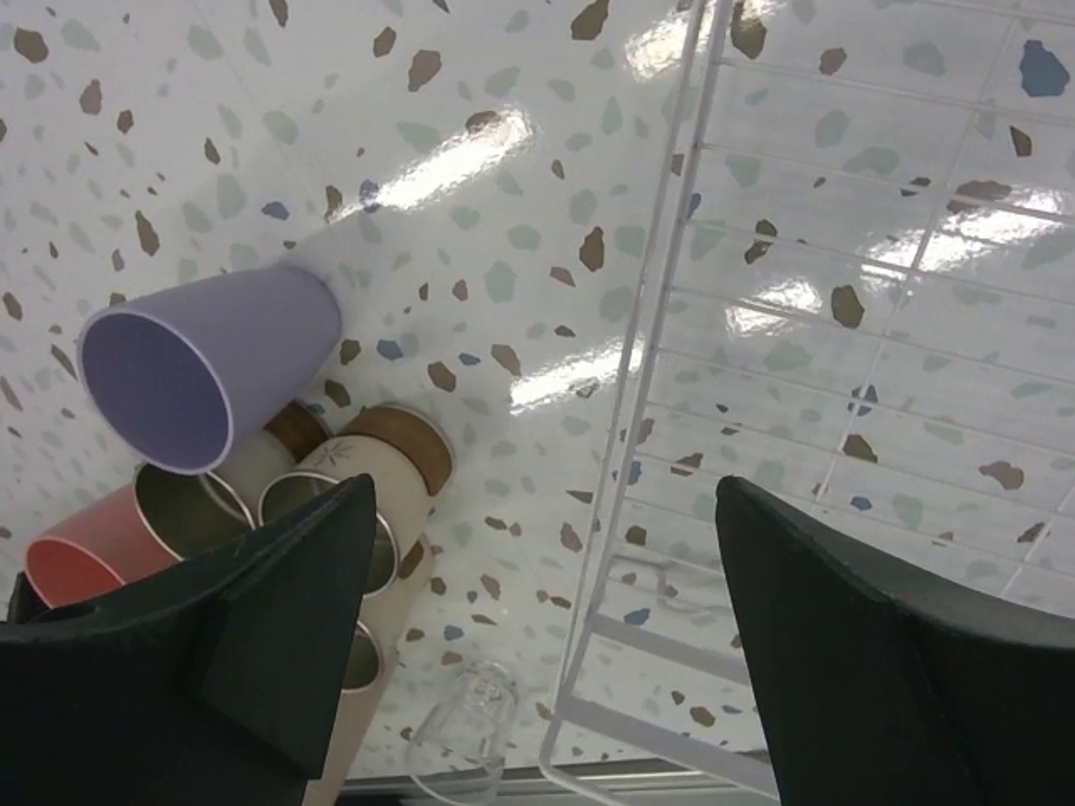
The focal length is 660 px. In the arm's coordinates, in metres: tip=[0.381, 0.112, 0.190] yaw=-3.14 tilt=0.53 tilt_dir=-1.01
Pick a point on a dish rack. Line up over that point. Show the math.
Dish rack: at (655, 605)
Where the gripper would land: (662, 297)
Offset right in the image ~ 0.008 m
Offset up in the image ~ -0.190 m
Image right, in the arm's axes = (cos(yaw), sin(yaw)) = (cos(-3.14), sin(-3.14)) = (-1.000, -0.002)
Image up, in the arm's axes = (-sin(yaw), cos(yaw)) = (0.002, -1.000)
Move = offset right * image right + offset up * image up = 0.008 * (-1.000, -0.002) + (-0.190) * (0.002, -1.000) = (-0.008, 0.190) m
New position = tip + move = (0.381, 0.112) + (-0.008, 0.190) = (0.373, 0.302) m
Length of the move = sqrt((-0.008)**2 + 0.190**2) = 0.190 m
Already lined up (within 0.02 m)? 0.190 >= 0.02, so no
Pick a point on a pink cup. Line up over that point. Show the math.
Pink cup: at (103, 549)
Where the gripper would land: (662, 297)
Offset right in the image ~ -0.275 m
Offset up in the image ~ -0.136 m
Image right, in the arm's axes = (cos(yaw), sin(yaw)) = (cos(-3.14), sin(-3.14)) = (-1.000, -0.002)
Image up, in the arm's axes = (-sin(yaw), cos(yaw)) = (0.002, -1.000)
Move = offset right * image right + offset up * image up = -0.275 * (-1.000, -0.002) + (-0.136) * (0.002, -1.000) = (0.275, 0.137) m
New position = tip + move = (0.381, 0.112) + (0.275, 0.137) = (0.656, 0.249) m
Length of the move = sqrt(0.275**2 + 0.137**2) = 0.307 m
Already lined up (within 0.02 m)? 0.307 >= 0.02, so no
